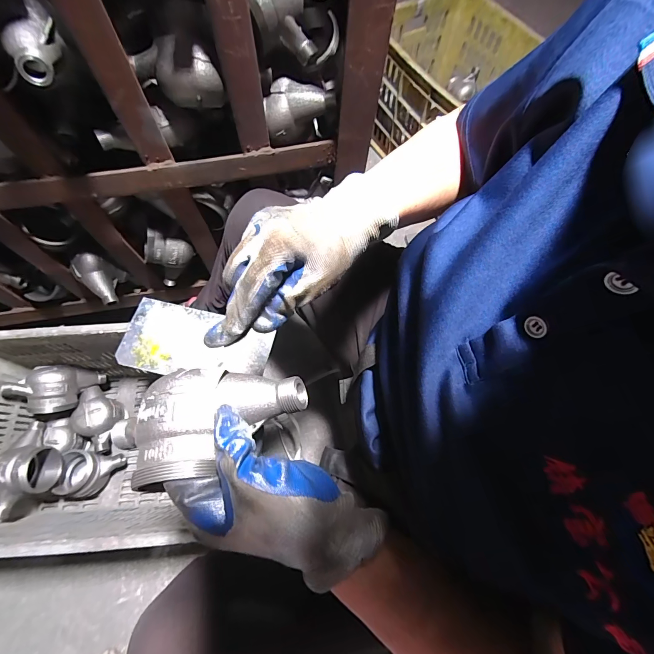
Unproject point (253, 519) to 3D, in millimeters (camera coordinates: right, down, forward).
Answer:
(-42, 108, 187)

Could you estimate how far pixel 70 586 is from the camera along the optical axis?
62.5cm

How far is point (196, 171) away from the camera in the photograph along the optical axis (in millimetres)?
463

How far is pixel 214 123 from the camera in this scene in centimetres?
47.7

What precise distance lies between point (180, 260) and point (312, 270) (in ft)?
1.54

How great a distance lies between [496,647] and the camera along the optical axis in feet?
0.61

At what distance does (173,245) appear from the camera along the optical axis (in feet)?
1.97

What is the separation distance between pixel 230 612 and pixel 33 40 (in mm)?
537

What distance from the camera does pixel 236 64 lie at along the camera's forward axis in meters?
0.36

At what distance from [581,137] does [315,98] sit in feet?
1.18

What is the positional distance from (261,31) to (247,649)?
2.004 ft

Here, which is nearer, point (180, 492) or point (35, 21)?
point (180, 492)

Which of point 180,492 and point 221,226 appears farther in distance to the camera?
point 221,226

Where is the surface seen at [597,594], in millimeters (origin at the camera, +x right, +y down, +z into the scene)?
(101, 100, 124)

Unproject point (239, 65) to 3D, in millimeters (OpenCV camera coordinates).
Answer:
(-94, -282, 358)

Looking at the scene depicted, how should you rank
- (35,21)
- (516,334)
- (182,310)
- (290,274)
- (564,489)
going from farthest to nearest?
1. (182,310)
2. (35,21)
3. (290,274)
4. (516,334)
5. (564,489)

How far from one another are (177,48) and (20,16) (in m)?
0.13

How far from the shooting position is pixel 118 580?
63.9cm

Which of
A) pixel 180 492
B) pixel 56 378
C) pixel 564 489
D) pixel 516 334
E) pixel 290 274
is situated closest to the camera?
pixel 564 489

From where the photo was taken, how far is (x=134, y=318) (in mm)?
555

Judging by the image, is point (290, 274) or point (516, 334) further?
point (290, 274)

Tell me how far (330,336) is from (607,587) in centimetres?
38.4

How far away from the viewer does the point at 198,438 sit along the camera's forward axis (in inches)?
8.71
